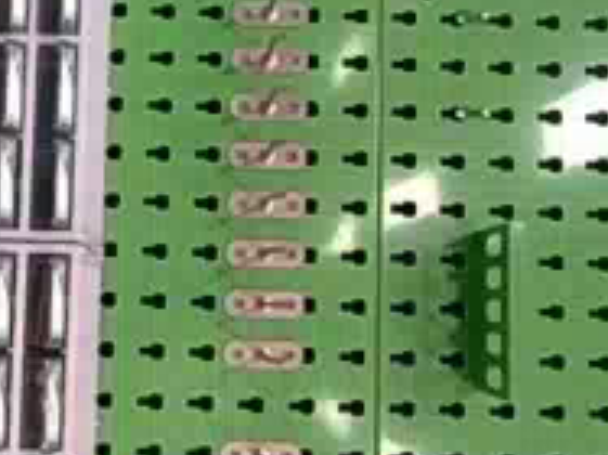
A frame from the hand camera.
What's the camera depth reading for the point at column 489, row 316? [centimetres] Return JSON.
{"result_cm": 72.2}
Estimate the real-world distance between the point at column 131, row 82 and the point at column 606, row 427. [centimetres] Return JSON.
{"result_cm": 58.3}
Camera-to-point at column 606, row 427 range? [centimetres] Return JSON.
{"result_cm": 74.5}
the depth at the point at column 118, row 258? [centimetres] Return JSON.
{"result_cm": 68.1}
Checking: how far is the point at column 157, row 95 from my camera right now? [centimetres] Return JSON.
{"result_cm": 70.7}
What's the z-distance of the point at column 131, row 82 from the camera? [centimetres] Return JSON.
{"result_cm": 70.4}
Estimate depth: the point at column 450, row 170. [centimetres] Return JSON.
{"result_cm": 74.8}
